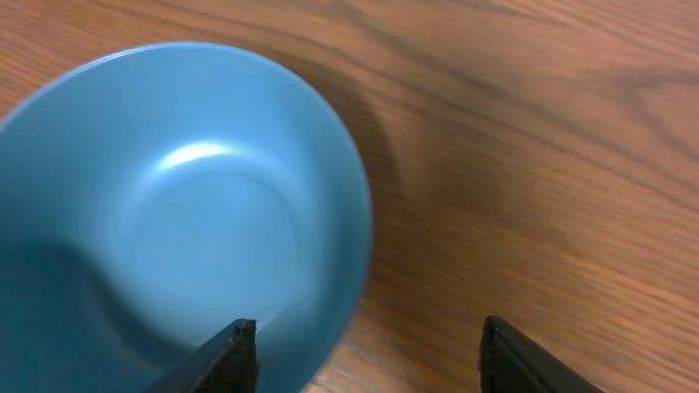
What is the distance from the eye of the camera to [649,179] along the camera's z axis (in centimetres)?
21.7

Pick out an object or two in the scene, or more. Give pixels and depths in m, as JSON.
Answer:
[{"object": "blue bowl", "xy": [154, 225], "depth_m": 0.219}]

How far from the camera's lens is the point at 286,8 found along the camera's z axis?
10.53 inches

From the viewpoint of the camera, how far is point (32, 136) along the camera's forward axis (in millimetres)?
179

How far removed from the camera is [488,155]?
0.23m

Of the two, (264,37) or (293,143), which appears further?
(264,37)

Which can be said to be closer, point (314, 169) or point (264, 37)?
point (314, 169)

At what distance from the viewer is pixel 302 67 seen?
0.25 metres

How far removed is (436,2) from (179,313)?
25.1 centimetres

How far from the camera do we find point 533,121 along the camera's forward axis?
0.23 metres

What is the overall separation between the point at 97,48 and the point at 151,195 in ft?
0.39

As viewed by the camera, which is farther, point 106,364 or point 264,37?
point 264,37

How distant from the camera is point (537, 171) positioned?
222 mm

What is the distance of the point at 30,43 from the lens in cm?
26.6

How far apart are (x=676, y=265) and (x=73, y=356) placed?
0.997 ft

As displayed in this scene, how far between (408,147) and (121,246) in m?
0.17

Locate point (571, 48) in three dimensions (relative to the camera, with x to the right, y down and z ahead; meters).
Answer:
(0.144, -0.096, 0.247)

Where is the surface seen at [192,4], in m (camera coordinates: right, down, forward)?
(-0.108, -0.133, 0.272)
